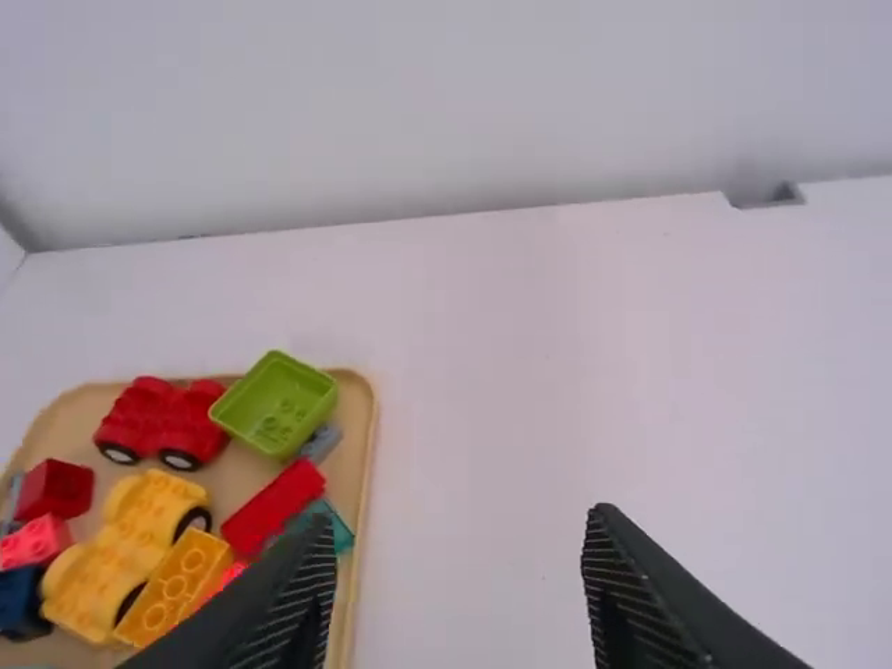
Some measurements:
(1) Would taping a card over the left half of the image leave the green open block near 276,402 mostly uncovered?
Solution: No.
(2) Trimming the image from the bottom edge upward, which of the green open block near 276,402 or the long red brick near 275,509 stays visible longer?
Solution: The green open block.
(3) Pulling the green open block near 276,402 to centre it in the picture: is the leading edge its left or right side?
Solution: Right.
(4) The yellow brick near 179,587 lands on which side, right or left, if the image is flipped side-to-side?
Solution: Right.
